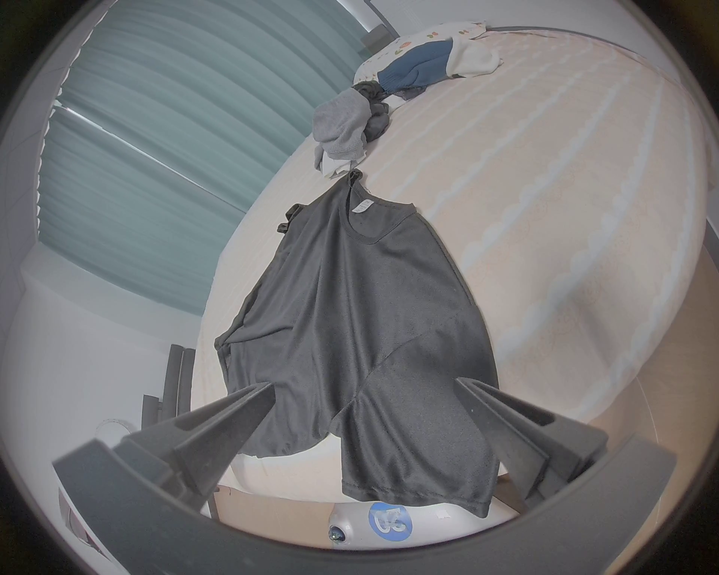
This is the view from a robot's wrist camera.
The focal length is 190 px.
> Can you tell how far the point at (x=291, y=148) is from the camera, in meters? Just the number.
1.230
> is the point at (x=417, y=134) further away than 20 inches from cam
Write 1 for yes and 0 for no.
0
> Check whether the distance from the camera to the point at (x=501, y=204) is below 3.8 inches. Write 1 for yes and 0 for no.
0
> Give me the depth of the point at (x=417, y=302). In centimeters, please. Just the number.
18.0
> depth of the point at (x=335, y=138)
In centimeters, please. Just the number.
34.4
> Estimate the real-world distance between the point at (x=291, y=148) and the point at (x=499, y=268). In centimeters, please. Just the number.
162.9
